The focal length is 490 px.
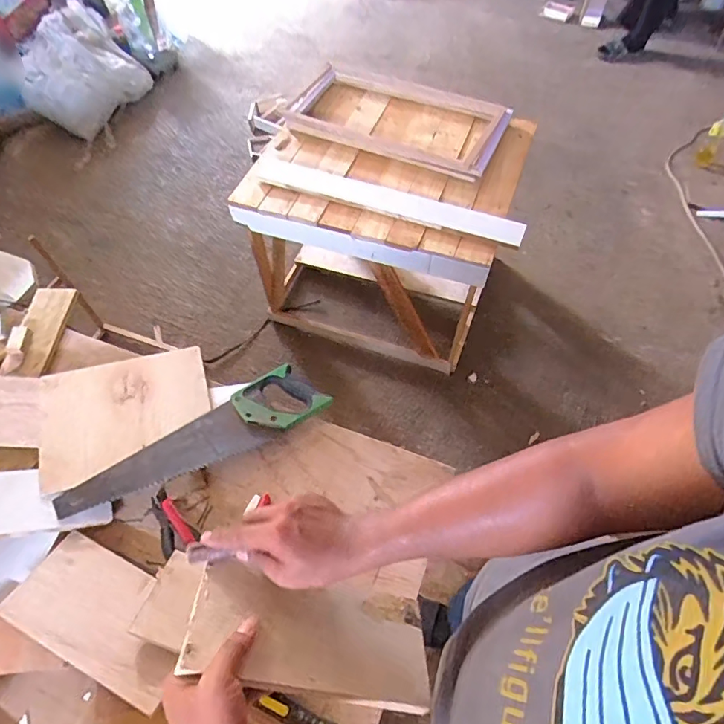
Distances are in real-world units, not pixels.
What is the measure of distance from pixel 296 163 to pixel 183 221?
1.000 metres

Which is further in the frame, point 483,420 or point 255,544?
point 483,420

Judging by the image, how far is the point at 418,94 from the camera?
1.534m

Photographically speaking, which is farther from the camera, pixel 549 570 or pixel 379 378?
pixel 379 378

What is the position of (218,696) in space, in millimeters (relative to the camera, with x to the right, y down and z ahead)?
(-119, 276, 400)

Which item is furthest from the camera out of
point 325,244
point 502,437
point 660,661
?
point 502,437

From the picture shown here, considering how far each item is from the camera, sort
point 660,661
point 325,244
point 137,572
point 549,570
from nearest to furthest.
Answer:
point 660,661 < point 549,570 < point 137,572 < point 325,244

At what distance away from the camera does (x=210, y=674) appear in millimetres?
410

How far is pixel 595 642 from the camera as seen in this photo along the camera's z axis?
30.0cm

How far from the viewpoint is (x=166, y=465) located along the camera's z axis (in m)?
0.783

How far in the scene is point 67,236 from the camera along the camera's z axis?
221.1 cm

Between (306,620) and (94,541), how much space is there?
1.366ft

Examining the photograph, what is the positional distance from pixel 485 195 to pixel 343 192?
0.393m

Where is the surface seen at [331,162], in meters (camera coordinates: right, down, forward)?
(-0.088, -0.581, 1.415)

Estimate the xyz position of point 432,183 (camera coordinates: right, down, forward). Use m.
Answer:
(0.198, -0.504, 1.370)

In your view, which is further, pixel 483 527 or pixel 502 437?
pixel 502 437

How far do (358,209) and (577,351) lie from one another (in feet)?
3.159

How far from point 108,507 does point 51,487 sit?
87mm

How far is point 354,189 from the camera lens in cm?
136.7

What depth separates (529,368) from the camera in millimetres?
1716

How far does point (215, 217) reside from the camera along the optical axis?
7.319ft

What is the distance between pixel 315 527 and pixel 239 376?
4.667 ft

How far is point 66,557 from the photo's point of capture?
710 mm
